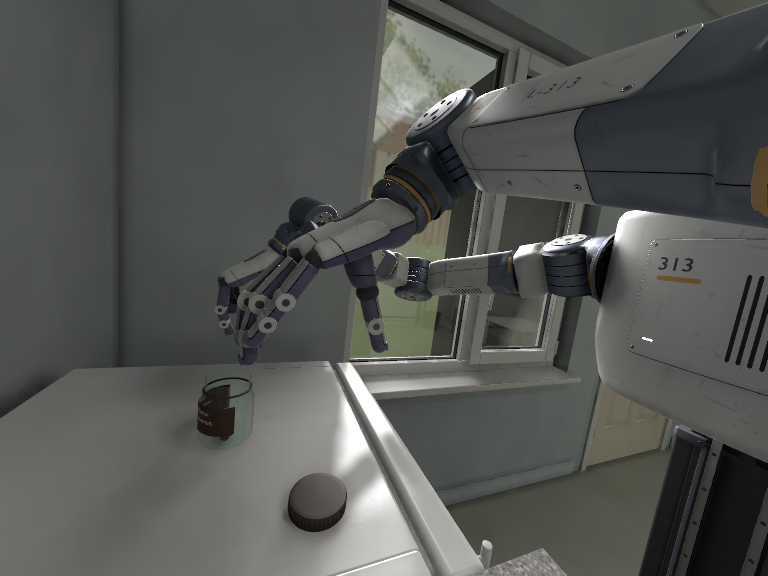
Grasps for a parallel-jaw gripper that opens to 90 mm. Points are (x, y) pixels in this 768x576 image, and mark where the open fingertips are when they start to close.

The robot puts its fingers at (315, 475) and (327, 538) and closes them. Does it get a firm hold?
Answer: Yes

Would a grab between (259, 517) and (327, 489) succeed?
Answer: No

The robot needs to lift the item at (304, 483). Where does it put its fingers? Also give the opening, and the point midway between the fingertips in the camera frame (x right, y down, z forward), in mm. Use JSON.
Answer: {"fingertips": [[279, 503], [354, 502]], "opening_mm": 87, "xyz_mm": [-78, 253, 340]}

